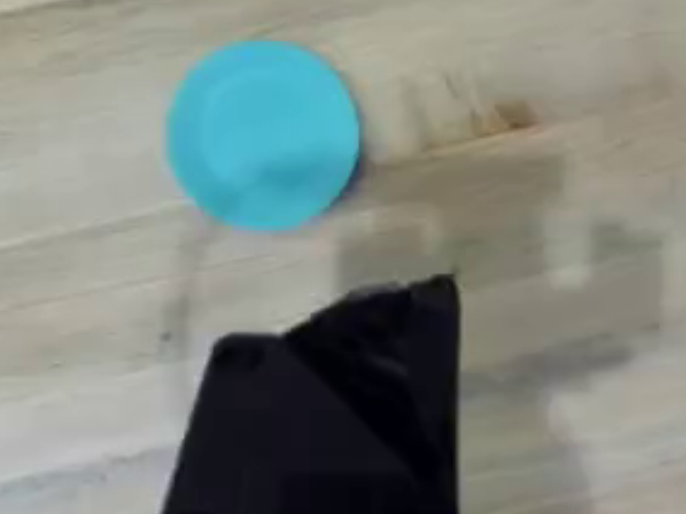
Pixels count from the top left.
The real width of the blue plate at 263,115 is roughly 11.6 cm.
